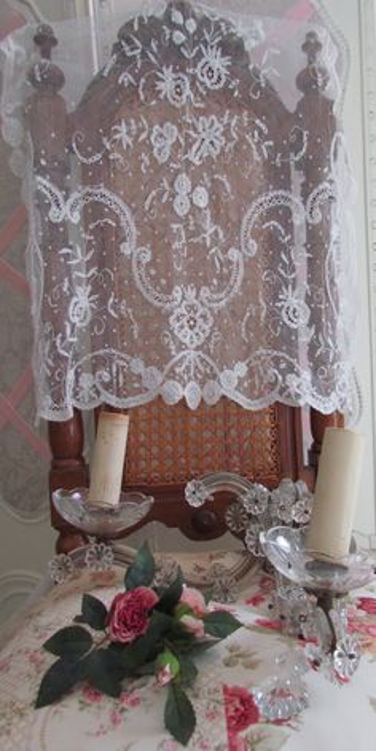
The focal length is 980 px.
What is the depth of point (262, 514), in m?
1.145
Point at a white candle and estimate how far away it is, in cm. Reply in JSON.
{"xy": [335, 493], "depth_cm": 88.7}
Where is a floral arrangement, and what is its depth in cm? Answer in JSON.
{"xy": [137, 641], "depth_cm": 92.6}
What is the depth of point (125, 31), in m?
1.298
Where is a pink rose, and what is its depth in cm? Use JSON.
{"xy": [131, 614], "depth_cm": 93.2}
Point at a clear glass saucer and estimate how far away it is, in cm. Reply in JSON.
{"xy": [101, 515], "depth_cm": 109.6}
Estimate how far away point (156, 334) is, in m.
1.324
